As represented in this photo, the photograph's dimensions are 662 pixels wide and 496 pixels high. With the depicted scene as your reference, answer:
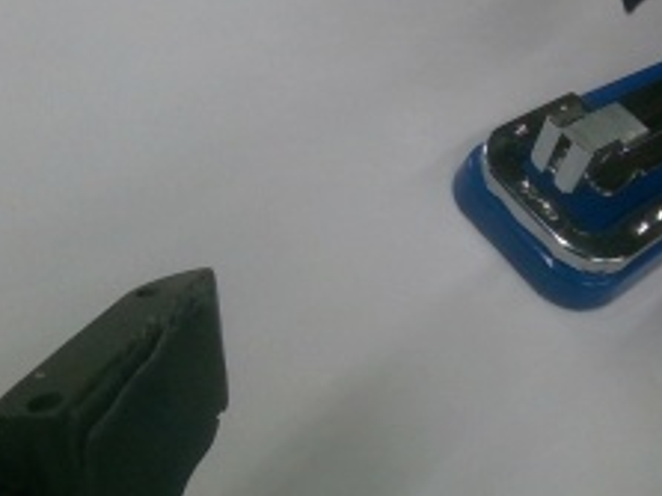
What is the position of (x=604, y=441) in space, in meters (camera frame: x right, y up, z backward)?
(0.065, -0.046, -0.146)

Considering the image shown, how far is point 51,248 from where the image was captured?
0.169 metres

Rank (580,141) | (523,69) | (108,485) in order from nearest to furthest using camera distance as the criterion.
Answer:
(108,485), (580,141), (523,69)

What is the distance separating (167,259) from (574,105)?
0.124 m

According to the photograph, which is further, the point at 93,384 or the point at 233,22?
the point at 233,22

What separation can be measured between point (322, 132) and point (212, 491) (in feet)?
0.349

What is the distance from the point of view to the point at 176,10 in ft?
0.736

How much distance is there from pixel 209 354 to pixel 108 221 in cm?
9.5

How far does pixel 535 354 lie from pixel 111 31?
0.538 feet

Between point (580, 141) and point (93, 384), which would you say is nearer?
point (93, 384)

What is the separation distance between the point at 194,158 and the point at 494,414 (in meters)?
0.107

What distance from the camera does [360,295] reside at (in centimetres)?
16.5

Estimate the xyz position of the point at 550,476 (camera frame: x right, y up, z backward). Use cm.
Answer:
(5.0, -5.2, -14.0)

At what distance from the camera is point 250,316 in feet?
0.528

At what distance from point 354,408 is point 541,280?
59 mm

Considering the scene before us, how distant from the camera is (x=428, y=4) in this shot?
0.777ft

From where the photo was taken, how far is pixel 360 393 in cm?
15.1

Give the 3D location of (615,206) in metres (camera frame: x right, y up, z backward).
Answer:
(0.076, 0.011, -0.164)

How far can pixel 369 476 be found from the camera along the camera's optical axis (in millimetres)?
140

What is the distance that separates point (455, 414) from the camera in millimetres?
148

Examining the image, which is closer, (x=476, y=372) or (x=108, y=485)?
(x=108, y=485)

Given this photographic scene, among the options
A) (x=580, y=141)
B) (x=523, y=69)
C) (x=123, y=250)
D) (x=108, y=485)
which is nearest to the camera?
(x=108, y=485)

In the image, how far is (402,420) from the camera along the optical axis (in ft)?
0.483
